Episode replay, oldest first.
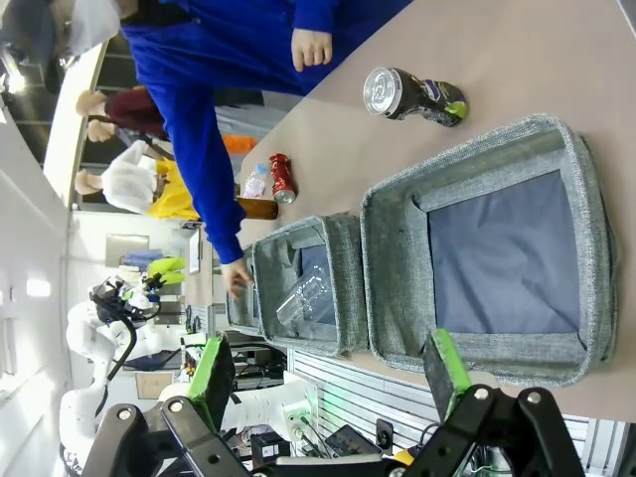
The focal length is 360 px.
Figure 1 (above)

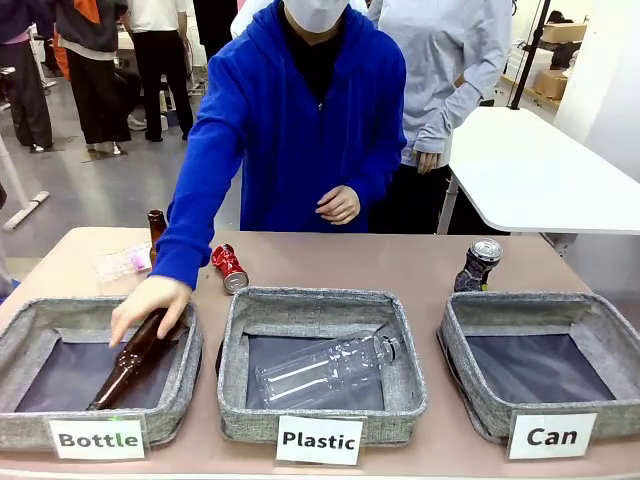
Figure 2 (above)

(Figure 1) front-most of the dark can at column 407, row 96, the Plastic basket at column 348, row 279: the dark can
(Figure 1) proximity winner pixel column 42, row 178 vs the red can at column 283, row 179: the red can at column 283, row 179
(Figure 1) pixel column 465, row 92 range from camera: 40.9 cm
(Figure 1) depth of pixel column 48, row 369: 325.4 cm
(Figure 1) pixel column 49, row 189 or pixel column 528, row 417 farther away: pixel column 49, row 189
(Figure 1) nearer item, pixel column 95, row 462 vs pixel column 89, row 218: pixel column 95, row 462
